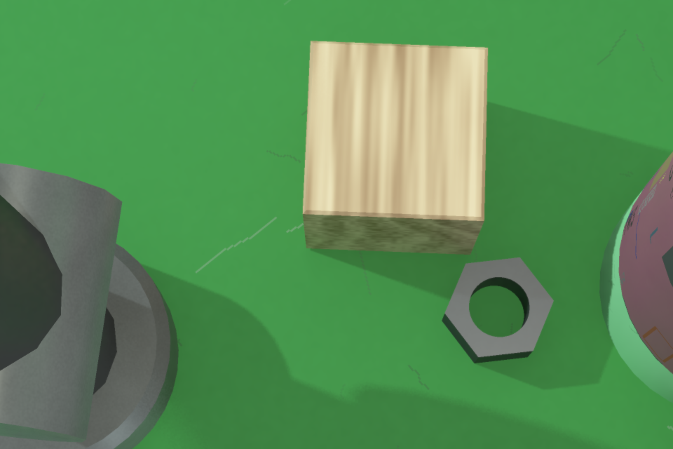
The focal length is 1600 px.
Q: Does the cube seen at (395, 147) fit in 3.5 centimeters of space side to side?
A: No
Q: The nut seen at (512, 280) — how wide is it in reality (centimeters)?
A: 3.2 centimeters
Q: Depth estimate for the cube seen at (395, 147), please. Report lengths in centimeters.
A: 51.0 centimeters
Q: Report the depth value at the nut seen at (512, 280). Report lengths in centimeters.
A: 54.3 centimeters
